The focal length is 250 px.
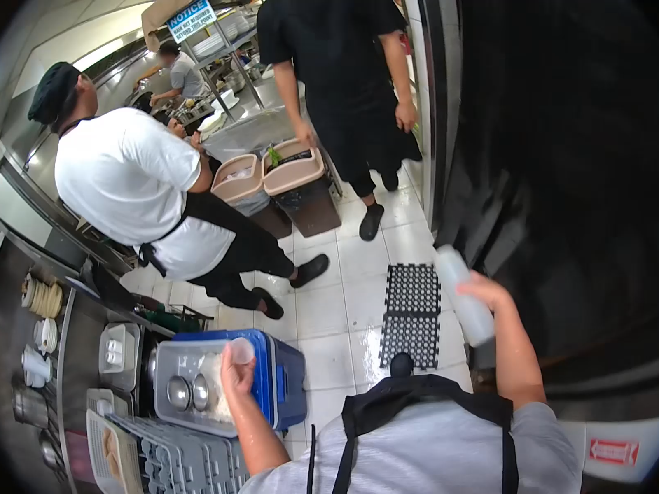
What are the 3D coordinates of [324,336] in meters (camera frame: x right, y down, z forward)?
(-0.028, 0.475, 1.278)

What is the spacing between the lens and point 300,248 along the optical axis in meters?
1.626

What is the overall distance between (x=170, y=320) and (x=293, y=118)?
4.384 ft

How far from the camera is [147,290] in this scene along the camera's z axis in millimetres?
1874

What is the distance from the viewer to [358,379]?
1123 millimetres

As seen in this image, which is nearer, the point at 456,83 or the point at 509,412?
the point at 509,412

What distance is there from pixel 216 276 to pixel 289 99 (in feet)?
2.644

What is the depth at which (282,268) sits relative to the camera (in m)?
1.185

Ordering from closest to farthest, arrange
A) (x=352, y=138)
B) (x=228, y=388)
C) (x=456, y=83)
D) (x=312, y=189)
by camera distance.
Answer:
(x=228, y=388)
(x=456, y=83)
(x=352, y=138)
(x=312, y=189)

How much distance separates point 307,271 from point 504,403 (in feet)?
4.059

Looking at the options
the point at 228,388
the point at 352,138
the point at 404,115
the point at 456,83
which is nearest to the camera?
the point at 228,388

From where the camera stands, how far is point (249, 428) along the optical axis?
35.6 centimetres

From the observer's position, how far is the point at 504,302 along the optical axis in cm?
36.8

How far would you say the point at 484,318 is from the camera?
0.415m

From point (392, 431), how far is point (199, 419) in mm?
1023

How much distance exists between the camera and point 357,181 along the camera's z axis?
1255 mm

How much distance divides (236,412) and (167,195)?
58.0 centimetres

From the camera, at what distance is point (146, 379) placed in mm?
876

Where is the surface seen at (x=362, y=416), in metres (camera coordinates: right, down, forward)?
(0.039, 0.205, 0.253)

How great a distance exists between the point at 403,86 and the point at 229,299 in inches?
44.71

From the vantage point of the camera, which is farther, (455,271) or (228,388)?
(455,271)

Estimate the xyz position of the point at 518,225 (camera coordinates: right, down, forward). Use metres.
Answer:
(0.587, -0.065, 0.625)

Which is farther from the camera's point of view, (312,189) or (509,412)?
(312,189)
